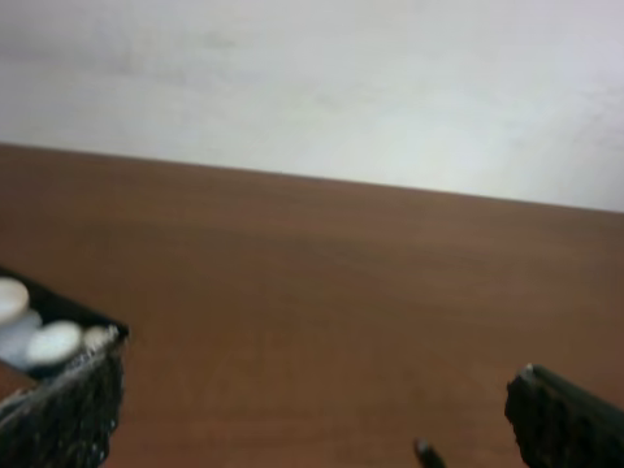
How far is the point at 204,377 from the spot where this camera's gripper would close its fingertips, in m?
0.268

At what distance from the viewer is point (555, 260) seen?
0.553m

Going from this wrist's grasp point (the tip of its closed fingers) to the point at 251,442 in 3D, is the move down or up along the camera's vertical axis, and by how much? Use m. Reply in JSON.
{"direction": "down", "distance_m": 0.114}

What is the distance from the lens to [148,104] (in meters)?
0.560

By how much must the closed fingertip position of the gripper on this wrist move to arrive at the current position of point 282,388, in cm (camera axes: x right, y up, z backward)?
(-2.5, -9.0, -24.4)

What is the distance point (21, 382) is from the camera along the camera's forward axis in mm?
309

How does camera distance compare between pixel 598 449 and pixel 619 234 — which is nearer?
pixel 598 449

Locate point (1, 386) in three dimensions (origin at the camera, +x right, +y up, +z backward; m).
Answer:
(-0.221, -0.109, -0.305)

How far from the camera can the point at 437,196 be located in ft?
2.123

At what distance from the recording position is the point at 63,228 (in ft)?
1.486

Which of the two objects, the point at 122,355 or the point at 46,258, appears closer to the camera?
the point at 122,355

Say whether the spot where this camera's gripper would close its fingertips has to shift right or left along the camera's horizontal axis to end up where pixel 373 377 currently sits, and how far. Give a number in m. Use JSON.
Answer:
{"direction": "right", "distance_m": 0.051}

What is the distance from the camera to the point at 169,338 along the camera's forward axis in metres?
0.361

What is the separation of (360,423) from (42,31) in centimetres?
55.1

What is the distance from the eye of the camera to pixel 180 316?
1.251 feet

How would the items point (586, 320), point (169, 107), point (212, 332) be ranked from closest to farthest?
point (212, 332)
point (586, 320)
point (169, 107)

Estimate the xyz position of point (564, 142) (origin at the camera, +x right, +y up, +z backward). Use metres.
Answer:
(0.389, 0.141, -0.634)

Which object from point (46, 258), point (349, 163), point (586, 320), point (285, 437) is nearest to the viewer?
point (285, 437)

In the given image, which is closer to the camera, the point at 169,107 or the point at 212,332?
the point at 212,332

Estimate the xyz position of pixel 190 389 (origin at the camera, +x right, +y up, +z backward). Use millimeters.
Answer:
(-93, -119, -326)

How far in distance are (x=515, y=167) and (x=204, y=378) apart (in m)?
0.560

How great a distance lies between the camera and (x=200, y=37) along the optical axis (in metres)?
0.515

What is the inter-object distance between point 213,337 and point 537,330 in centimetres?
33.2

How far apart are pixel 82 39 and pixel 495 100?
0.541m

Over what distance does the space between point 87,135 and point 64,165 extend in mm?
55

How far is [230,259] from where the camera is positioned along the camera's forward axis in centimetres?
45.4

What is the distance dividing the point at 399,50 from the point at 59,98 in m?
0.442
